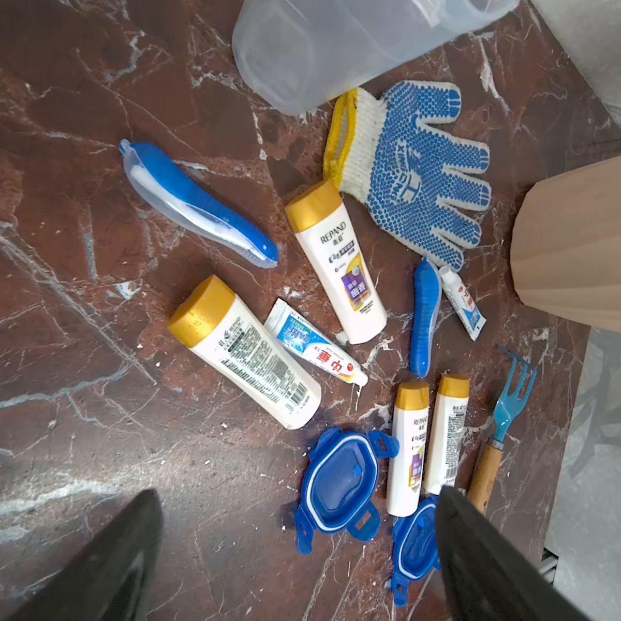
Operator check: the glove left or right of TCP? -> It's right for the glove.
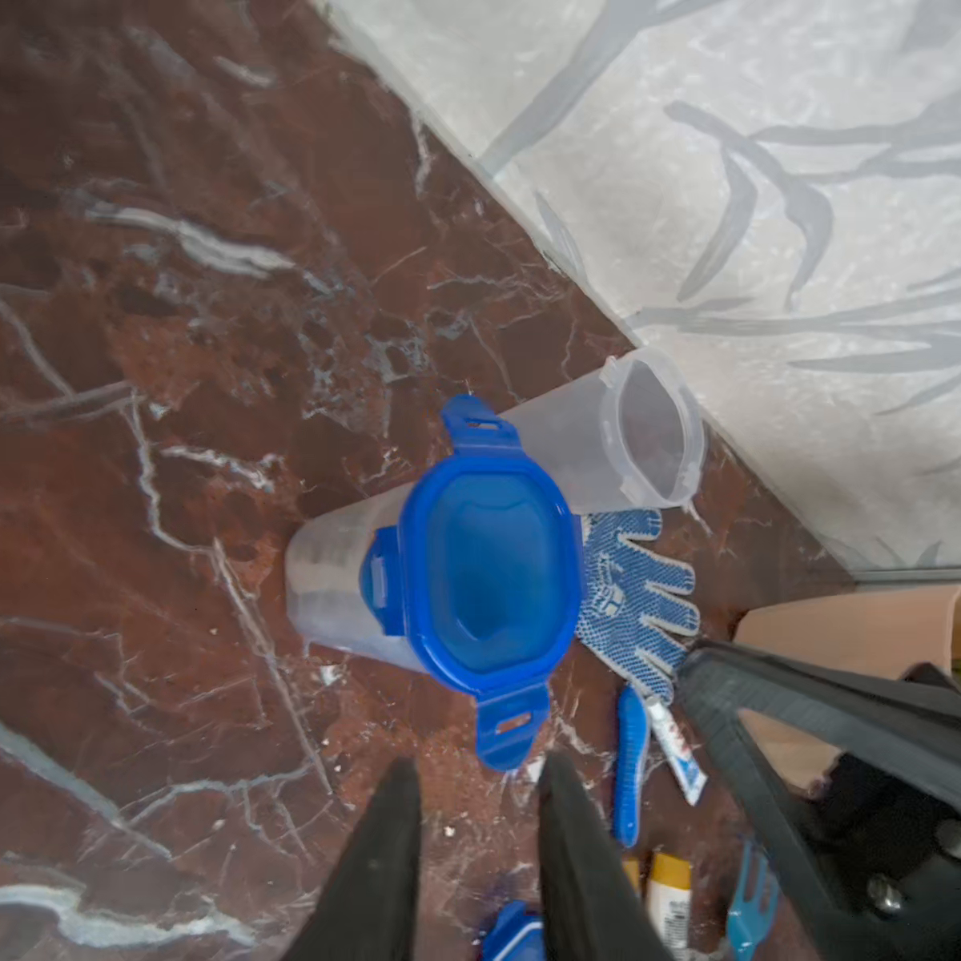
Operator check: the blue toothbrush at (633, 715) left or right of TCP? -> It's right for the blue toothbrush at (633, 715).
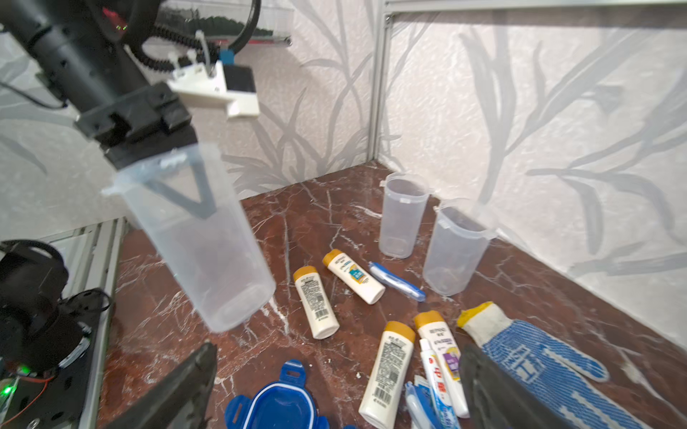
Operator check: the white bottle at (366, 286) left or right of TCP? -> It's right for the white bottle at (366, 286).
